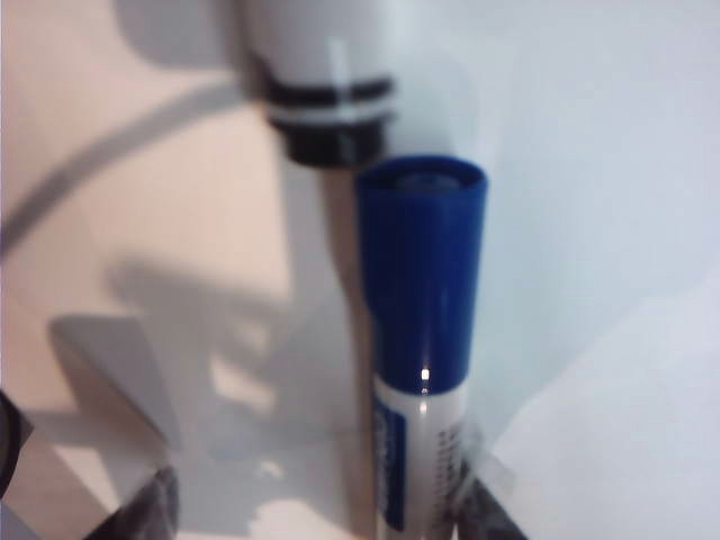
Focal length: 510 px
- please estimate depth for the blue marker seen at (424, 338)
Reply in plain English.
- The camera is separated from the blue marker seen at (424, 338) by 73 millimetres.
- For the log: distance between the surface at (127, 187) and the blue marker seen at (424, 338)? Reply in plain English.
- The direct distance between the surface at (127, 187) and the blue marker seen at (424, 338) works out to 51 millimetres.
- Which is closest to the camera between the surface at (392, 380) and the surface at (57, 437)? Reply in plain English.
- When the surface at (392, 380) and the surface at (57, 437) are compared by distance to the camera, the closer is the surface at (392, 380).
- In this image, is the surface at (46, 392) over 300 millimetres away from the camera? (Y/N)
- N
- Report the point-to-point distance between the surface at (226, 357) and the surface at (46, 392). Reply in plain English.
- The actual distance between the surface at (226, 357) and the surface at (46, 392) is close to 42 millimetres.
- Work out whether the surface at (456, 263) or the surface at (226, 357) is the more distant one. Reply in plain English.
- Out of the surface at (456, 263) and the surface at (226, 357), the one further from the camera is the surface at (226, 357).
